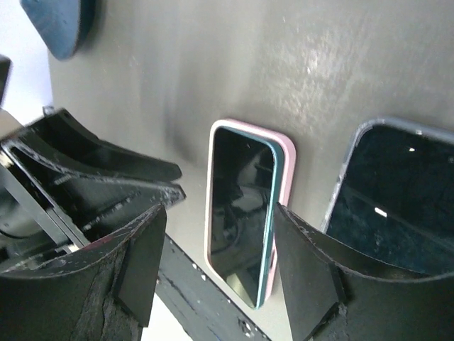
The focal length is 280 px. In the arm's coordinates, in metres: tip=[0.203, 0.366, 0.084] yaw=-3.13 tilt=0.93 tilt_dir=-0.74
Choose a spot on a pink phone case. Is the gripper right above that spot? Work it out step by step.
Pink phone case: at (286, 143)
Spot straight below the gripper: (281, 185)
Gap right in the picture ≈ 0.000 m
Gap up in the picture ≈ 0.028 m
Picture right, in the arm's axes = (cos(yaw), sin(yaw)) = (cos(-3.13), sin(-3.13)) = (-1.000, -0.012)
Picture up, in the arm's axes = (-sin(yaw), cos(yaw)) = (0.012, -1.000)
Move = gap right × picture right + gap up × picture up = 0.000 × (-1.000, -0.012) + 0.028 × (0.012, -1.000) = (0.000, -0.028) m
New position = tip + move = (0.203, 0.366) + (0.000, -0.028) = (0.203, 0.338) m
Distance to move = √(0.000² + (-0.028)²) = 0.028 m
Lined up (within 0.02 m)? 0.028 ≥ 0.02, so no
